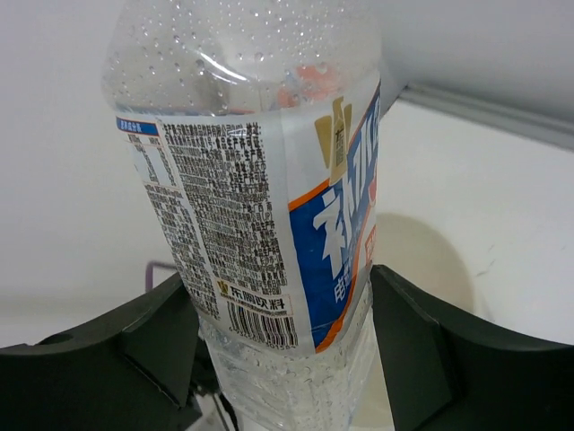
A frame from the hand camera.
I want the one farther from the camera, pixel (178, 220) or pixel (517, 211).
pixel (517, 211)

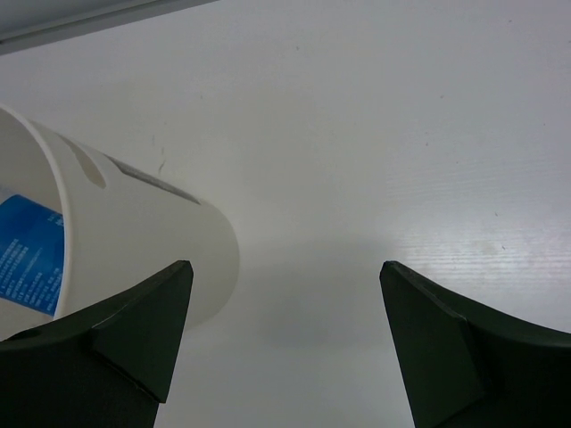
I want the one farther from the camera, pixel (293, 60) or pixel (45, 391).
pixel (293, 60)

